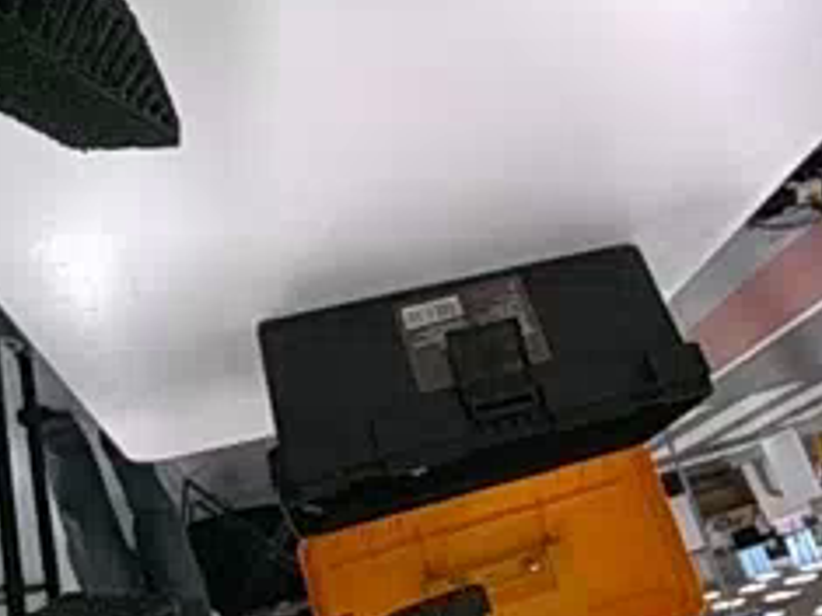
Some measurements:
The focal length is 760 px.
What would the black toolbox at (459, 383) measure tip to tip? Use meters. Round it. Somewhere around 0.33 m.
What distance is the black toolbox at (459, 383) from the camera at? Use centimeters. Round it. 58 cm or so.
